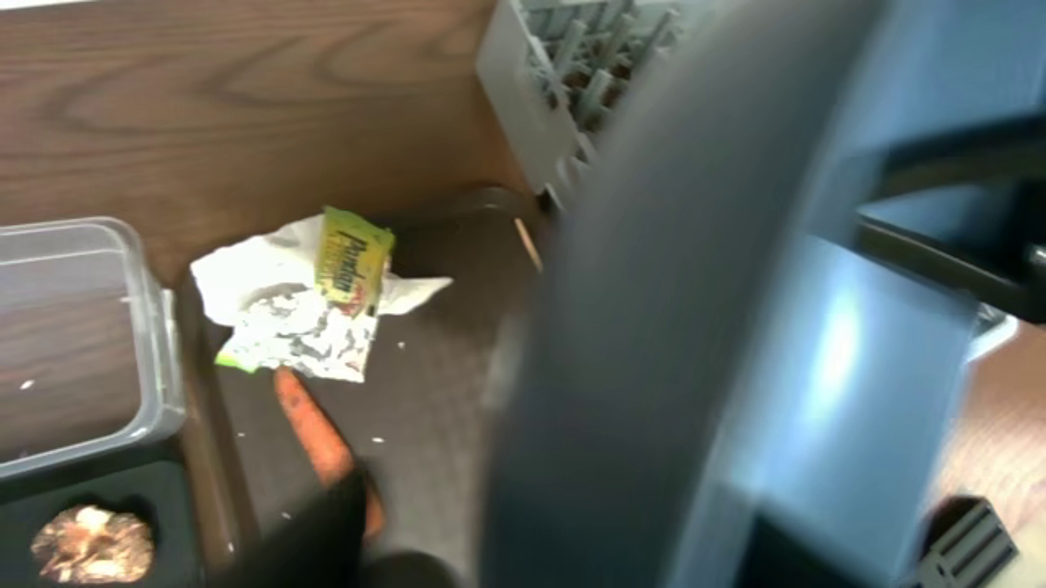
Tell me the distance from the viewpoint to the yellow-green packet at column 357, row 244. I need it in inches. 14.7 in
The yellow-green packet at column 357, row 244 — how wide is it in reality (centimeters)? 4.9 cm
